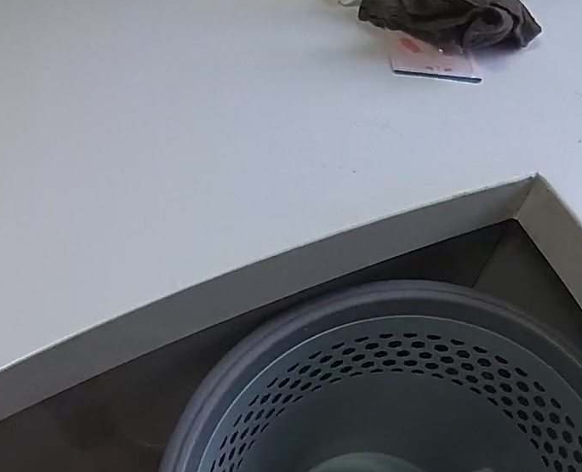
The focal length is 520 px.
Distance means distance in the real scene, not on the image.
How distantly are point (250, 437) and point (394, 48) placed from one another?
0.834 feet

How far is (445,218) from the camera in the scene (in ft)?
0.798

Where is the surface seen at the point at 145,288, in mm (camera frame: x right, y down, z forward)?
(-58, 19, 200)

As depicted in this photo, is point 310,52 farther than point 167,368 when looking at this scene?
Yes

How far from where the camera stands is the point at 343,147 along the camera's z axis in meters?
0.249

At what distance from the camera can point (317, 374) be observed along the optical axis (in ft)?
1.015

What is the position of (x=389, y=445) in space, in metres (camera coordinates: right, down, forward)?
(0.086, 0.182, 0.425)

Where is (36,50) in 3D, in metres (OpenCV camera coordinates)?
(-0.178, -0.141, 0.322)

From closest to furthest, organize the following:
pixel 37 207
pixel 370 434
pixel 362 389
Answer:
1. pixel 37 207
2. pixel 362 389
3. pixel 370 434

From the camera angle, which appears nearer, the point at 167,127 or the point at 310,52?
the point at 167,127

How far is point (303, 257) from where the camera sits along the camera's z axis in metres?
0.221

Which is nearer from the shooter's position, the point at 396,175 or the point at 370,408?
the point at 396,175

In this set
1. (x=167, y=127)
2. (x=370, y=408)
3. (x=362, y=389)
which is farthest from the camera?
(x=370, y=408)

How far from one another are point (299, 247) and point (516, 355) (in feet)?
0.514

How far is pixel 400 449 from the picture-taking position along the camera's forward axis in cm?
42.5

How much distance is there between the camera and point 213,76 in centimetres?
28.6

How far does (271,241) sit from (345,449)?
290 millimetres

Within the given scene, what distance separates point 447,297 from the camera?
10.64 inches

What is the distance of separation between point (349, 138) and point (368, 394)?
193 mm

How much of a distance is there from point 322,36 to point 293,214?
0.153 m

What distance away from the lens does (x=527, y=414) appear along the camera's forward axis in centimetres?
29.9

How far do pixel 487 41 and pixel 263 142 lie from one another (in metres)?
0.157

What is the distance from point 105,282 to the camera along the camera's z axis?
0.202 meters
